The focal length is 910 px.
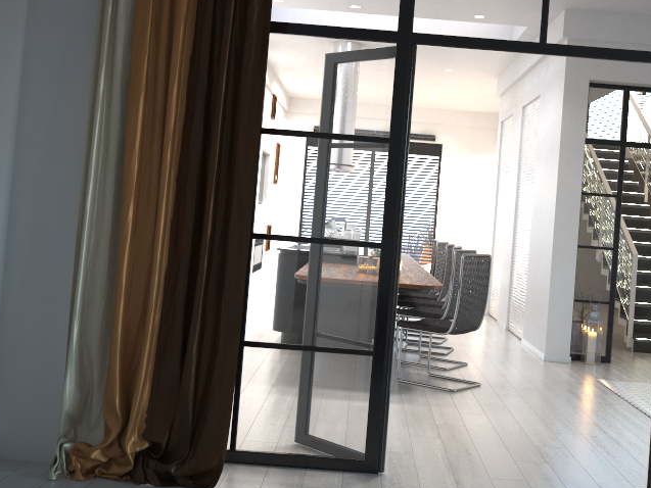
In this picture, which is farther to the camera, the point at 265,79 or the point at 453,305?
the point at 453,305

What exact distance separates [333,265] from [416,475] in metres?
1.09

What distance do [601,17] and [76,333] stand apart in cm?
289

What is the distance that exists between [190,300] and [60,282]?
623 mm

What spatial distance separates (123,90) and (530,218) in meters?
6.55

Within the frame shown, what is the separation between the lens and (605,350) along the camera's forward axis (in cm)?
871

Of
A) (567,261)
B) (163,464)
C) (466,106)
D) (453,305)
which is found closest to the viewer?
(163,464)

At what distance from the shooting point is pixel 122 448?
4114 millimetres

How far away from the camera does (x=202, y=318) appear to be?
408cm

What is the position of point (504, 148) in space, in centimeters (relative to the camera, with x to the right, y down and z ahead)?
(243, -130, 1216)

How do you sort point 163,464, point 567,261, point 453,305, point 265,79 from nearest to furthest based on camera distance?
1. point 163,464
2. point 265,79
3. point 453,305
4. point 567,261

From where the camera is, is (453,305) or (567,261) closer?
(453,305)

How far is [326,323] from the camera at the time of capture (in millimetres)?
4433

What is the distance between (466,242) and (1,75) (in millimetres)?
13500

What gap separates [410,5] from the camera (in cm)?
435

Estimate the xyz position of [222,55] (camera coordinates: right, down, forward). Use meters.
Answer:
(-0.46, -0.84, 4.05)

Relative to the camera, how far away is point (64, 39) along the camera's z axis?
13.9 feet

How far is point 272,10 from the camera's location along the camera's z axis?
4.39 m

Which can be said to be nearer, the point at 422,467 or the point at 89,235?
the point at 89,235

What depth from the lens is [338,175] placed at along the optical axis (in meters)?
4.40

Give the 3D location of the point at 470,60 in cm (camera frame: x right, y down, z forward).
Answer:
(187, -237, 1152)

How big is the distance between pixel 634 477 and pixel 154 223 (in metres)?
2.75

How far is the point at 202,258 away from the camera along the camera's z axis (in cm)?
406
